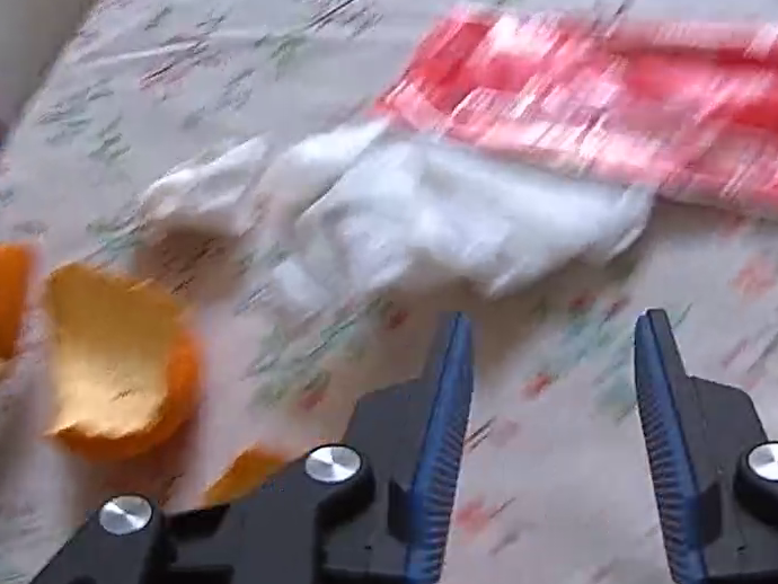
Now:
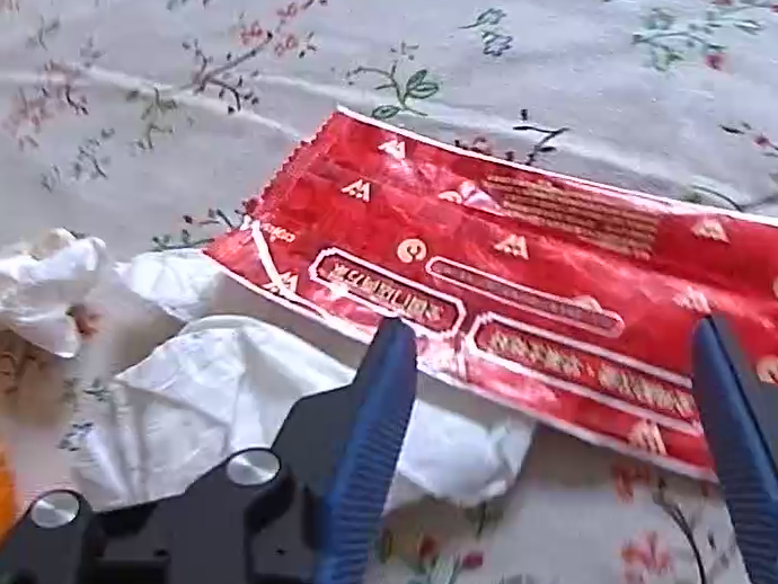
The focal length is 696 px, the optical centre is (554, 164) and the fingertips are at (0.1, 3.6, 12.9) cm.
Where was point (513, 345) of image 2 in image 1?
[626, 135]
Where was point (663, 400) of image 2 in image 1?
[750, 157]
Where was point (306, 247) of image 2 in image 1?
[449, 98]
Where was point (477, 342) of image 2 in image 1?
[598, 137]
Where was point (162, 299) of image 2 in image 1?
[331, 162]
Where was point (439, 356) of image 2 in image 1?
[571, 150]
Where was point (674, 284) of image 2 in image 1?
[740, 82]
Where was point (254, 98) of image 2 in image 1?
[373, 22]
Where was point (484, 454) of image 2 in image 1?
[616, 214]
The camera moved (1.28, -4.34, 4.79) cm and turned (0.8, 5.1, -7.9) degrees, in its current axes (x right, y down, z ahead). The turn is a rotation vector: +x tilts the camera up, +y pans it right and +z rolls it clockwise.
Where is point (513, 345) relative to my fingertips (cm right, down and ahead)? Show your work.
In image 1: (626, 135)
Lens distortion: small
Without the rotation = (626, 135) rotated by (-0.8, -5.1, 7.9) degrees = (567, 151)
Parallax in y = 151 - 345 = -194 px
Pixels from centre = 151 - 164 = -13 px
Depth = (focal length × move down - pixels from centre × move ahead) / parallax = (696 × (-4.34) - (-13) × 4.79) / (-194) = (-3020.64 - (-62.27)) / (-194) = -2958.37 / (-194) = 15.2 cm
Right of the camera = (x - centre x) × depth / focal length = (513 - 554) × 15.2 / 696 = -0.9 cm
Down from the camera = (y - centre y) × depth / focal length = (345 - 164) × 15.2 / 696 = 4.0 cm
Offset = (right, down, depth) - fingertips = (-0.9, 4.0, 15.2) - (0.1, 3.6, 12.9) = (-1.0, 0.4, 2.3) cm
Is that point where the fingertips would close? no
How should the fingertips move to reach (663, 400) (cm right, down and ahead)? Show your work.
In image 1: (750, 157)
Lens distortion: small
Without the rotation = (750, 157) rotated by (-0.8, -5.1, 7.9) degrees = (683, 189)
Parallax in y = 189 - 400 = -211 px
Pixels from centre = 189 - 164 = 25 px
Depth = (focal length × move down - pixels from centre × move ahead) / parallax = (696 × (-4.34) - 25 × 4.79) / (-211) = (-3020.64 - 119.75) / (-211) = -3140.39 / (-211) = 14.9 cm
Right of the camera ≈ 2.4 cm
Down from the camera ≈ 5.3 cm
Offset = (right, down, depth) - fingertips = (2.4, 5.3, 14.9) - (0.1, 3.6, 12.9) = (2.3, 1.7, 2.0) cm
Is that point where the fingertips would close? no
